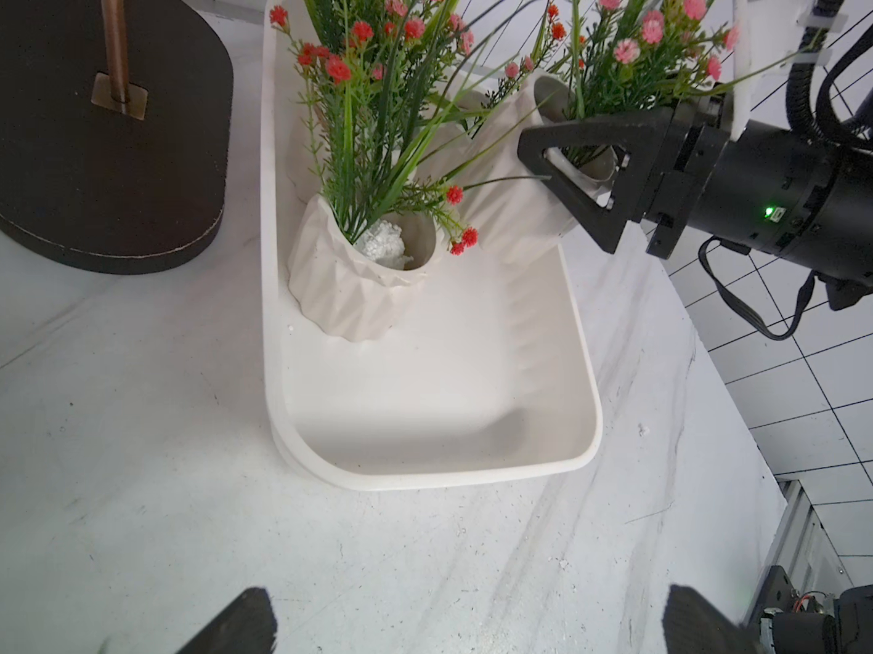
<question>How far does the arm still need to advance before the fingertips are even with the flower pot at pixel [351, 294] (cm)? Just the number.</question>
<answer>19.1</answer>
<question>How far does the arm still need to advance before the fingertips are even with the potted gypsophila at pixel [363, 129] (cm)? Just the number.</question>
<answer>18.9</answer>
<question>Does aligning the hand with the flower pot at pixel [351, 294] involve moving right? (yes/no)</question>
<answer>No</answer>
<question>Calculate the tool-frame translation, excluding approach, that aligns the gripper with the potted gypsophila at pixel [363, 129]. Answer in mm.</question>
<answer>left by 50 / up by 96</answer>
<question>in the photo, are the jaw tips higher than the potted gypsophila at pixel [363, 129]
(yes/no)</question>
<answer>No</answer>
